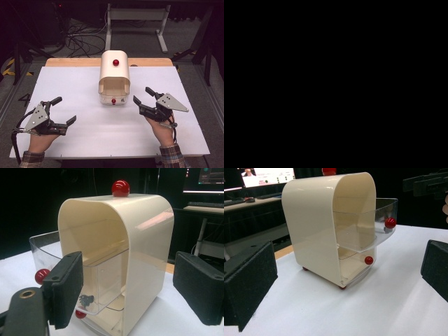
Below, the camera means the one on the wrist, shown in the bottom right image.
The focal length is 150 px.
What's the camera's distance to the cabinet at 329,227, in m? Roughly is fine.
about 0.25 metres

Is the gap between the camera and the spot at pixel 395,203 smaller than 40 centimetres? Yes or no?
yes

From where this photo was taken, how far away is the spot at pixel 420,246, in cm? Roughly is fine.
about 45 centimetres

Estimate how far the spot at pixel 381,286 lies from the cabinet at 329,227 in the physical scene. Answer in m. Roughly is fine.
about 0.17 metres

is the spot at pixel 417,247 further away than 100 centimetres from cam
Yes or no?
no

